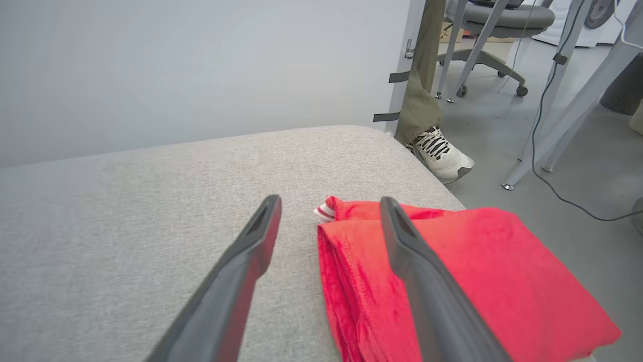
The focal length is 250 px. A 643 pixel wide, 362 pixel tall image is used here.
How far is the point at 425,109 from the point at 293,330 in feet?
2.574

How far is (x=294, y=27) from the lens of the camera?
0.444 metres

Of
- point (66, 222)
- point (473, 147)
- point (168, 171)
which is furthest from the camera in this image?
point (473, 147)

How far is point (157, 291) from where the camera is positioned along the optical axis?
0.610ft

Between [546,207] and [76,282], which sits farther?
[546,207]

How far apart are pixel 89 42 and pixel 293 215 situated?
0.484m

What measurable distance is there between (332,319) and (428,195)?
0.634ft

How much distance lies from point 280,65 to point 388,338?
0.480 metres

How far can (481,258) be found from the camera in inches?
7.46

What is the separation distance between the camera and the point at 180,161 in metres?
0.323

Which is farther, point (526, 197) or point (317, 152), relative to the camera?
point (526, 197)

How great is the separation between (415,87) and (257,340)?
78.4cm

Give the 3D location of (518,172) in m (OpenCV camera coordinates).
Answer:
(0.905, -0.035, 1.105)

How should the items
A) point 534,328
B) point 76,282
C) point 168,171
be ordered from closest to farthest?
point 534,328
point 76,282
point 168,171

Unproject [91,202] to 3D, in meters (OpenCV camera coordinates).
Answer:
(-0.243, 0.024, 0.254)

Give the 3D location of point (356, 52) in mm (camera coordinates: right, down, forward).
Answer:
(73, -257, 490)

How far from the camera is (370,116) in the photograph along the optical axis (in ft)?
1.955

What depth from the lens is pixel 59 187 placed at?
0.902ft

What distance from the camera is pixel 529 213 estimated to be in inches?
38.65

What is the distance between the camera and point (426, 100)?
78.1 cm

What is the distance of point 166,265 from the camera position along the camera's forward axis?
202 millimetres

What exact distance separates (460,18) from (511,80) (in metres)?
1.052

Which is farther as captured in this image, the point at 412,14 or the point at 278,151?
the point at 412,14
